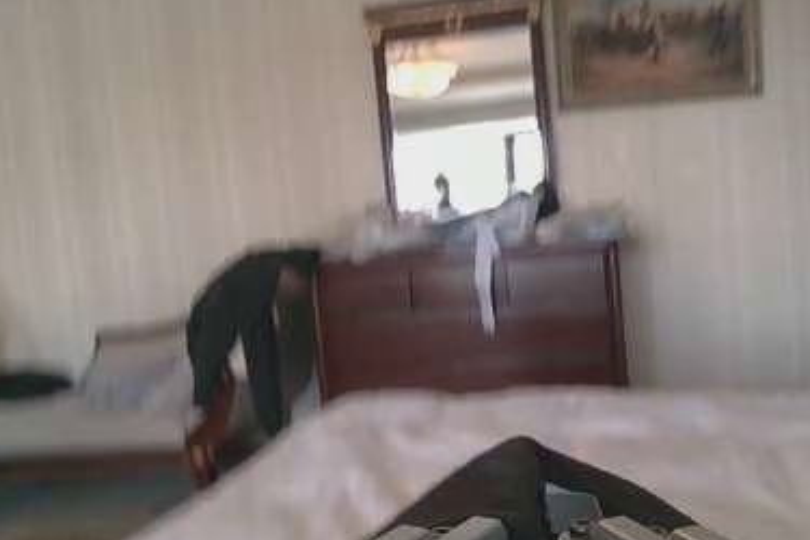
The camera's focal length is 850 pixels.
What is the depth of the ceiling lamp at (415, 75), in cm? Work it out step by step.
Physical size ~ 24.5 cm
Opposite edges: (392, 64), (445, 89)
Size in the image = sqrt((445 - 392)**2 + (89 - 64)**2) = 59 px
Depth = focal length * physical size / size in the image = 850 * 24.5 / 59 = 353.0 cm
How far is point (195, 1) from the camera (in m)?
3.667
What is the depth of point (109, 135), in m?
3.797
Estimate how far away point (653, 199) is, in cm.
345.4
